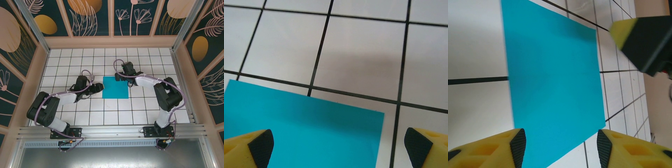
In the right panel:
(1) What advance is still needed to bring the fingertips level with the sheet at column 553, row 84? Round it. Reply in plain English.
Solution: Counting only the direction the gripper points, the sheet at column 553, row 84 is ahead of the jaw tips by 9 centimetres.
